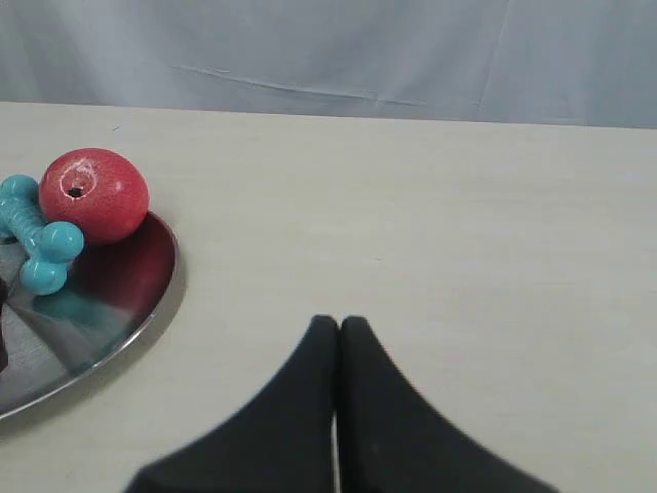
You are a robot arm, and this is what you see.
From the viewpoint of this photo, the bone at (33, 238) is 16.1 in away.
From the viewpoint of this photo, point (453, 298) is 15.3 in away.
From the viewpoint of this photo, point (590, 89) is 36.0 in away.
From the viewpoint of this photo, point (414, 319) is 14.6 in away.
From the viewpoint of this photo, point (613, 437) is 11.5 in away.
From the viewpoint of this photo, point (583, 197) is 19.8 in away.
